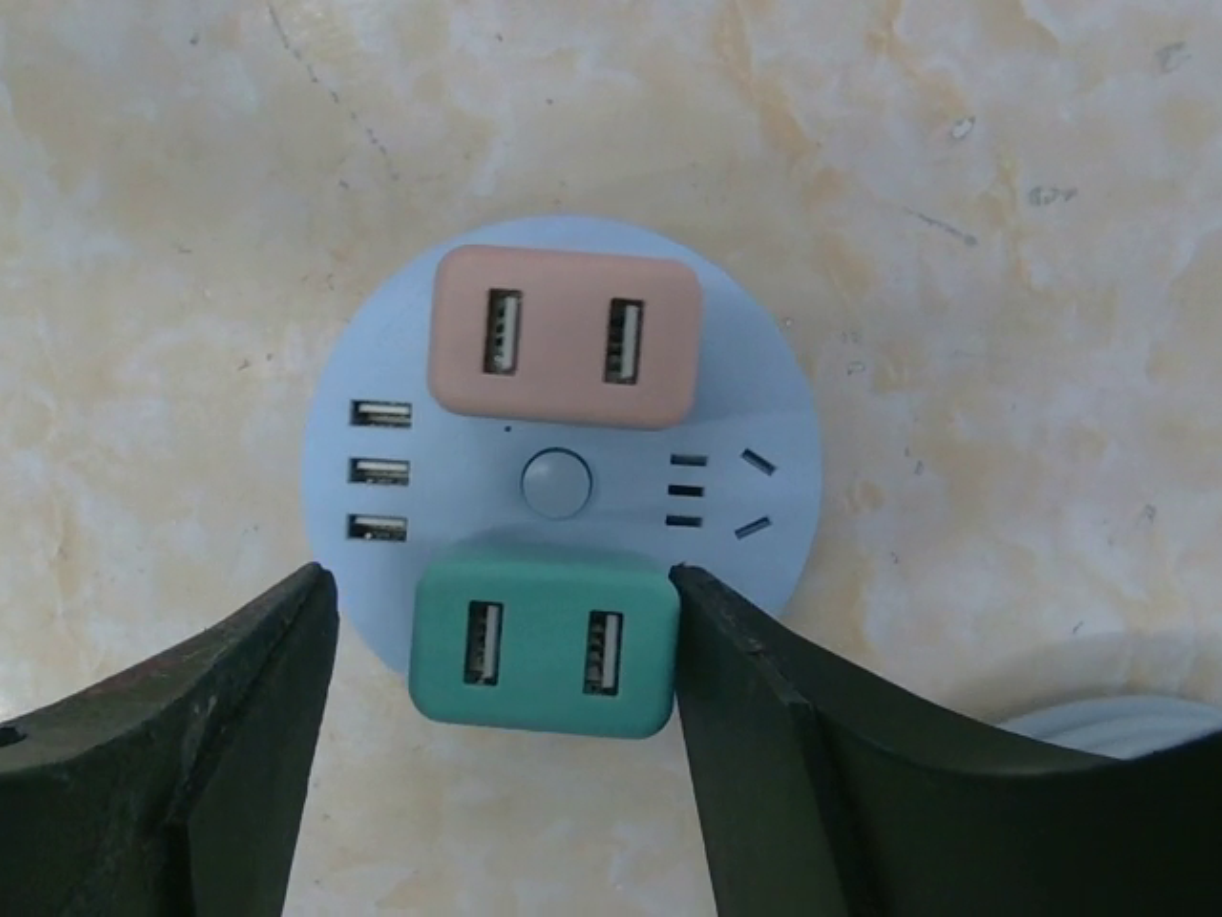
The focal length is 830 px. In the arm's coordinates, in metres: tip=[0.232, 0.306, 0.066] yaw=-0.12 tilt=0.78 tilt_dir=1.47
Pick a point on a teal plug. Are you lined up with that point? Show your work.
Teal plug: pixel (543, 640)
Where the gripper would land, going straight down: (505, 577)
Gap right in the picture ~ 0.006 m
Gap up in the picture ~ -0.003 m
Picture right, in the arm's axes = (cos(yaw), sin(yaw)) = (cos(-0.12), sin(-0.12)) = (0.993, -0.120)
Picture up, in the arm's axes = (-sin(yaw), cos(yaw)) = (0.120, 0.993)
Move = gap right * picture right + gap up * picture up = 0.006 * (0.993, -0.120) + (-0.003) * (0.120, 0.993) = (0.006, -0.004) m
New position = tip + move = (0.232, 0.306) + (0.006, -0.004) = (0.238, 0.302) m
Length of the move = sqrt(0.006**2 + (-0.004)**2) = 0.007 m
Lined up (within 0.02 m)? 0.007 < 0.02, so yes
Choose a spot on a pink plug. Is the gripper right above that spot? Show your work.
Pink plug: pixel (568, 335)
Where the gripper would land, going straight down: (505, 577)
Gap right in the picture ~ 0.010 m
Gap up in the picture ~ 0.042 m
Picture right, in the arm's axes = (cos(yaw), sin(yaw)) = (cos(-0.12), sin(-0.12)) = (0.993, -0.120)
Picture up, in the arm's axes = (-sin(yaw), cos(yaw)) = (0.120, 0.993)
Move = gap right * picture right + gap up * picture up = 0.010 * (0.993, -0.120) + 0.042 * (0.120, 0.993) = (0.015, 0.041) m
New position = tip + move = (0.232, 0.306) + (0.015, 0.041) = (0.247, 0.347) m
Length of the move = sqrt(0.015**2 + 0.041**2) = 0.044 m
Lined up (within 0.02 m)? 0.044 >= 0.02, so no
